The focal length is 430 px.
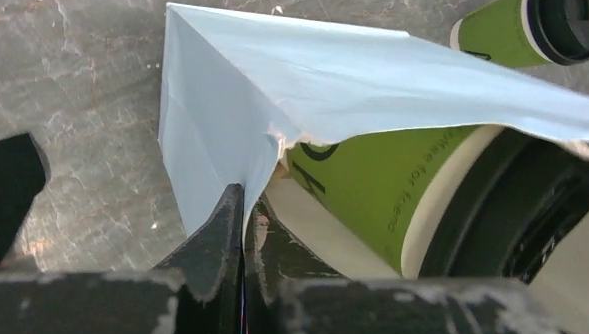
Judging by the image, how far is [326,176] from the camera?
0.671ft

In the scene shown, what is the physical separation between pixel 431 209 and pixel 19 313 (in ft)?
0.47

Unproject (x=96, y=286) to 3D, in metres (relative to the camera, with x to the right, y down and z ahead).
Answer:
(-0.015, 0.009, 0.033)

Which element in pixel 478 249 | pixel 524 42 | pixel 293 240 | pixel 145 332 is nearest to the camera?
pixel 145 332

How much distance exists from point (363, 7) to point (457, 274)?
34.0 centimetres

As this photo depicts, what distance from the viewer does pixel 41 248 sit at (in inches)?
12.29

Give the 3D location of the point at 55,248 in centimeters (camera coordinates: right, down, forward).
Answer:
(-18.3, 6.3, 31.7)

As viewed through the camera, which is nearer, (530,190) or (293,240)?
(293,240)

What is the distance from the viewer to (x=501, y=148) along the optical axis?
155 millimetres

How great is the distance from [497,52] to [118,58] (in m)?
0.35

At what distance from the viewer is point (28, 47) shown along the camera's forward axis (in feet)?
1.00

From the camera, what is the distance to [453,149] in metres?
0.16

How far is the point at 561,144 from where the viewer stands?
0.15 metres

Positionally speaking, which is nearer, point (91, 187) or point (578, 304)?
point (578, 304)

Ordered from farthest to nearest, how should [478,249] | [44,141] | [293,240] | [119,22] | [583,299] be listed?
[119,22] > [44,141] > [583,299] > [478,249] > [293,240]

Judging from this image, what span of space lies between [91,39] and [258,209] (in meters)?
0.28

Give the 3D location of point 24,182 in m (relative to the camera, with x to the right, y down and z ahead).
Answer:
(-0.195, 0.012, 0.293)

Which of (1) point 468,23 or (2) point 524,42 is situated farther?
(1) point 468,23

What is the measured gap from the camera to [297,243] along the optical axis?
95 mm

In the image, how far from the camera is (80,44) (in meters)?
0.32

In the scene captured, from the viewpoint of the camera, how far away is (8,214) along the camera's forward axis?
28.7cm

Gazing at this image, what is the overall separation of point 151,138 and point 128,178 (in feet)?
0.12

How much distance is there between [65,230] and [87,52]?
141 millimetres
